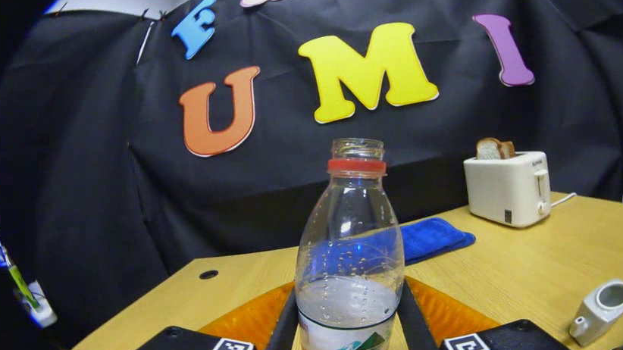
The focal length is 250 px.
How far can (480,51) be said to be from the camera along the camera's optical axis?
43.2 centimetres

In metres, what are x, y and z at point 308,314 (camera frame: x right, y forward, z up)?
(-0.004, 0.099, -0.077)

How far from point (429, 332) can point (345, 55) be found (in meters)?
0.625

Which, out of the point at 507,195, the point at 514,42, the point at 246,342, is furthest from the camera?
the point at 514,42

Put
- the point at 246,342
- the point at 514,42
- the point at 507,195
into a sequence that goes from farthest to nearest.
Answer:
the point at 514,42, the point at 507,195, the point at 246,342

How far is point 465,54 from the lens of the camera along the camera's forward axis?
45.2 centimetres

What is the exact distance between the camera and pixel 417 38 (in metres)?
0.485

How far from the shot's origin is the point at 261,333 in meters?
0.082

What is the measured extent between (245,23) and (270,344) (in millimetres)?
880

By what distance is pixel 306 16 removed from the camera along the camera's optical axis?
568 mm

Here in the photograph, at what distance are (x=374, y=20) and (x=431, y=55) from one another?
194 mm

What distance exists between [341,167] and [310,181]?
1.469 feet

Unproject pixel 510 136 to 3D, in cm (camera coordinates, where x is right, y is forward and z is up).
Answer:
(50.4, 45.4, 12.0)

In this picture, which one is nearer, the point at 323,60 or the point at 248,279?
the point at 248,279

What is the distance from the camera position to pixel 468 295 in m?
0.218

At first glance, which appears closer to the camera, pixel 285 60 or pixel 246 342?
pixel 246 342

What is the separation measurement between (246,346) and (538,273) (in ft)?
1.162

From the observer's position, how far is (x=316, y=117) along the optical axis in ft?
1.824

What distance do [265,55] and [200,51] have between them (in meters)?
0.281

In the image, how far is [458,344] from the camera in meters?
0.052

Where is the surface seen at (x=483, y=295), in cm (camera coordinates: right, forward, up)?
(20.7, 20.4, -17.3)

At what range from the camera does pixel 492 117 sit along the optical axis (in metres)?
0.456
